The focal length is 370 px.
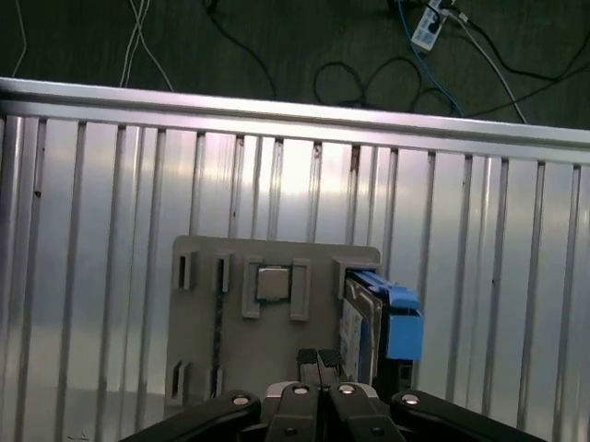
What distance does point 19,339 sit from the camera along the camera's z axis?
14.40 inches

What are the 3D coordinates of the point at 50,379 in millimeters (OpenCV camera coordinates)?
(-246, 157, 366)

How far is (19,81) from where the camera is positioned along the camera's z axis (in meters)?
0.362

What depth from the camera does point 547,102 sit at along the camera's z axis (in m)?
1.254

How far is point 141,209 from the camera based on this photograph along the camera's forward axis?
37.1 cm

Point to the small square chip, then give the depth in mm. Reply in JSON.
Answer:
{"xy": [272, 284], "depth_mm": 357}

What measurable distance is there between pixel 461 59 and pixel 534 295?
43.79 inches

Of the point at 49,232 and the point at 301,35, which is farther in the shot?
the point at 301,35

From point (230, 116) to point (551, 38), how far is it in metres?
1.407

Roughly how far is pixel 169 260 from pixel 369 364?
22.9 centimetres

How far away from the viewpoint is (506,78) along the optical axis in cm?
124.7

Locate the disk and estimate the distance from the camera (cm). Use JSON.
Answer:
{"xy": [359, 322], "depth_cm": 27.2}

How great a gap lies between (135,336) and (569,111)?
151.8 centimetres

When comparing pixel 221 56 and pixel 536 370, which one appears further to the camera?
pixel 221 56

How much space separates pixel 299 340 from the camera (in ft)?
1.202

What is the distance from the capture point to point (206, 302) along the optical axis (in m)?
0.363

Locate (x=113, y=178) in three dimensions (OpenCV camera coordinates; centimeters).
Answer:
(-18.3, -4.8, 37.1)

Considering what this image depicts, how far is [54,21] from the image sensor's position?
1.200 metres
